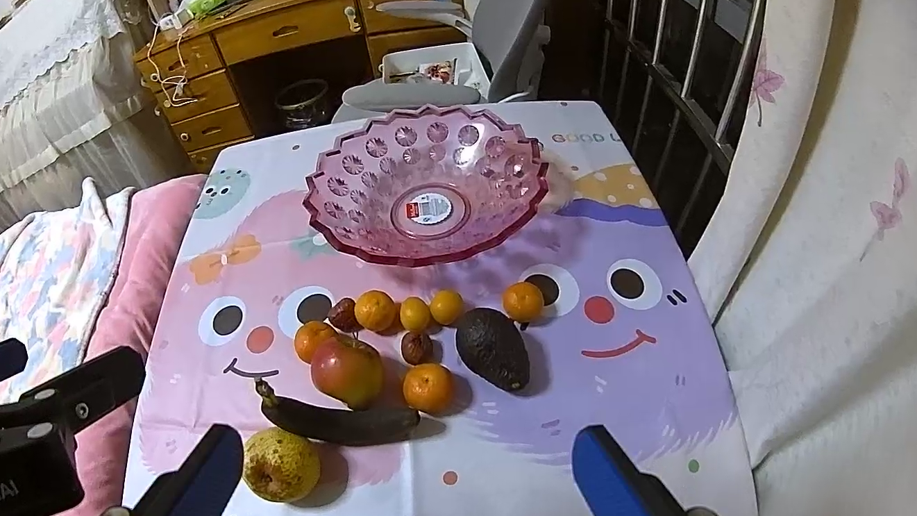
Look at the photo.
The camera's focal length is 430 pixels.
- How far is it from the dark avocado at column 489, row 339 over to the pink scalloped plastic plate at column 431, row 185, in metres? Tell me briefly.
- I get 0.263 m.
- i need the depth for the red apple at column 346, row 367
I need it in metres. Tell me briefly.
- 0.359 m or so.
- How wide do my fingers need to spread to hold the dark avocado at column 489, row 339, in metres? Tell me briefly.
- Somewhere near 0.057 m.
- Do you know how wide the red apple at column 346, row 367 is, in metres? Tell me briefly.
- That'd be about 0.068 m.
